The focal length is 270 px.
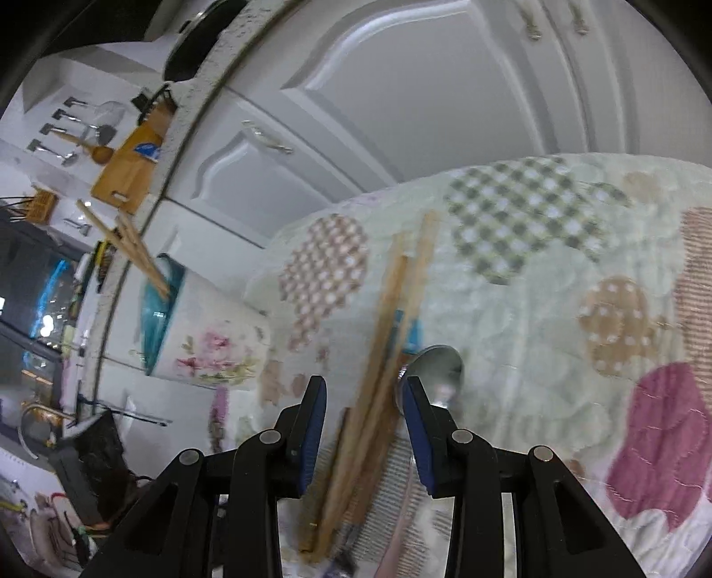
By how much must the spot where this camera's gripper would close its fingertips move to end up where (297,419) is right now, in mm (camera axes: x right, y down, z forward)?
(-22, 0, -41)

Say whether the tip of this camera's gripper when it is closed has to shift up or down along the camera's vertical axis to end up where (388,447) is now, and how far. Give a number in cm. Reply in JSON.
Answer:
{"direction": "down", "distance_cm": 4.3}

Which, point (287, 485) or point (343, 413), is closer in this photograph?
point (287, 485)

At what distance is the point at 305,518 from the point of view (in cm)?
16.7

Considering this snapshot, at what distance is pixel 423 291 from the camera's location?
173 millimetres

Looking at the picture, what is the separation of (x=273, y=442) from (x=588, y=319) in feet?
0.480

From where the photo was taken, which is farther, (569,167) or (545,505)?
(569,167)

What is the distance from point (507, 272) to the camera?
13.9 cm

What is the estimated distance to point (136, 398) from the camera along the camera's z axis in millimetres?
509

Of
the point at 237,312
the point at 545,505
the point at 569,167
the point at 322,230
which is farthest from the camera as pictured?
the point at 322,230

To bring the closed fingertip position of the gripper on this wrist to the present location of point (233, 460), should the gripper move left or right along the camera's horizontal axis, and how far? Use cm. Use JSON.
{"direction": "left", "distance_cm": 4.1}

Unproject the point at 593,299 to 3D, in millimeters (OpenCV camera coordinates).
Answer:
(118, -8, 100)

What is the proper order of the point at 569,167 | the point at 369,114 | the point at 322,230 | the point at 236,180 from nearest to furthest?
the point at 569,167
the point at 322,230
the point at 369,114
the point at 236,180

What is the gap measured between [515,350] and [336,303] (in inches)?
5.75

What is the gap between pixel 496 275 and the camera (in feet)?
0.467

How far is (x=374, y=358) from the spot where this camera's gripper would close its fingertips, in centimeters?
5.0

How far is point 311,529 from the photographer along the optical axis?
159 mm

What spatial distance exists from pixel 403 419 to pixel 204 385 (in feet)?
0.653

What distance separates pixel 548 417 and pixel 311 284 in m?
0.223

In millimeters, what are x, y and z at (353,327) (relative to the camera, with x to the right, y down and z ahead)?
(-4, 10, 204)

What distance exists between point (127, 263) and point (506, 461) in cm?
78.4

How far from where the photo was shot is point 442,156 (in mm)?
388

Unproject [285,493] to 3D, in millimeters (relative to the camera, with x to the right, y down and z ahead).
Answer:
(-22, 53, 67)

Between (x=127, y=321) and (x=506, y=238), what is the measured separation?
0.766m

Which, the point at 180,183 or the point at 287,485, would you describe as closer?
the point at 287,485

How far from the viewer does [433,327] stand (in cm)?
16.0

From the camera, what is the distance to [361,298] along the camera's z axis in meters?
0.210
